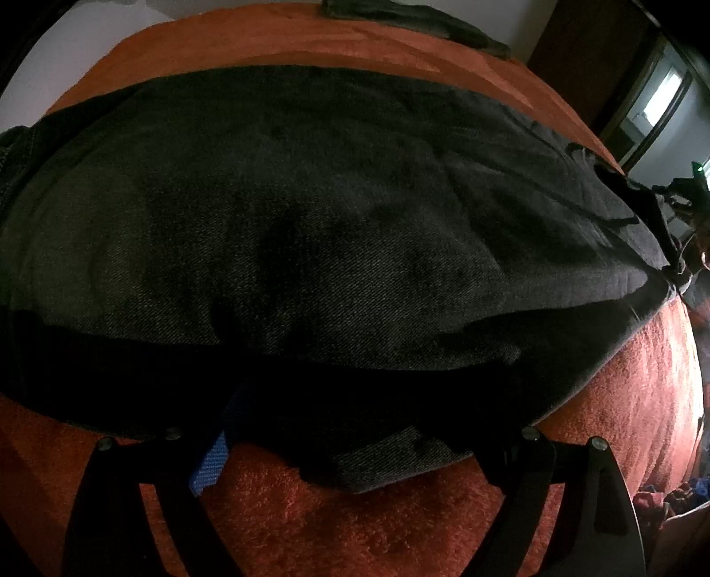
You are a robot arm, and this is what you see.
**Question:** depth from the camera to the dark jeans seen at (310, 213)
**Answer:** 9.7 cm

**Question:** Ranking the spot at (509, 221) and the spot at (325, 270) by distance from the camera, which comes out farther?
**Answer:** the spot at (509, 221)

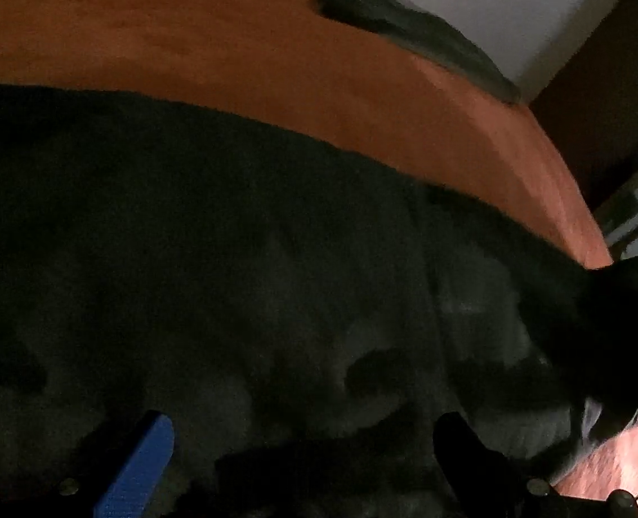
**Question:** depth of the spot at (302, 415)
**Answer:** 15.3 cm

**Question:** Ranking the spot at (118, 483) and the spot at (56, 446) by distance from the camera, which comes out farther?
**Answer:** the spot at (56, 446)

